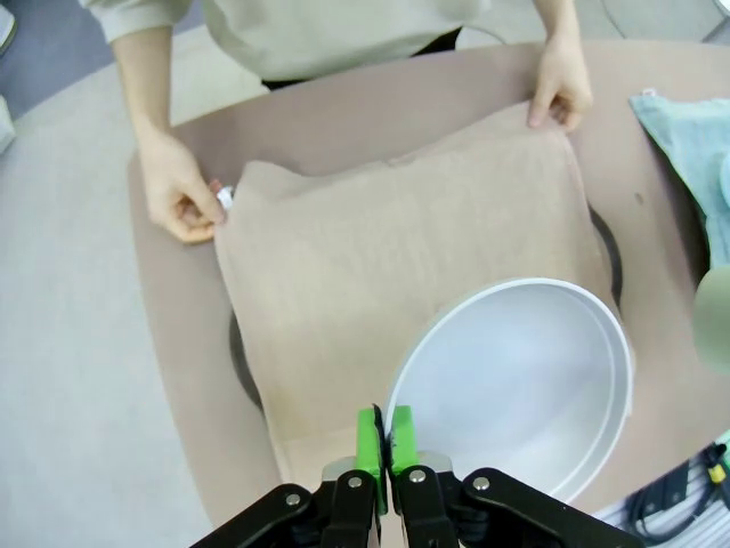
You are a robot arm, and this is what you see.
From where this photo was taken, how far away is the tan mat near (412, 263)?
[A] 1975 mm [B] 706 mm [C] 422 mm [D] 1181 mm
[C] 422 mm

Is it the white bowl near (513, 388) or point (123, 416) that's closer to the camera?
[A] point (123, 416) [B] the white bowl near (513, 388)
[B] the white bowl near (513, 388)

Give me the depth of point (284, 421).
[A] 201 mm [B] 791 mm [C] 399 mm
[C] 399 mm

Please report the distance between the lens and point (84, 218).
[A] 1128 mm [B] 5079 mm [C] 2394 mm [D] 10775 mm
[A] 1128 mm

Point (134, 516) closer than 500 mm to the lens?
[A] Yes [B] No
[B] No

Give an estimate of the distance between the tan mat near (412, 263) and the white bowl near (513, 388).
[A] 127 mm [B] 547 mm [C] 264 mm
[C] 264 mm

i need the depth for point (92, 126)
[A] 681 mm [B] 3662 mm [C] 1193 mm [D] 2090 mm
[C] 1193 mm

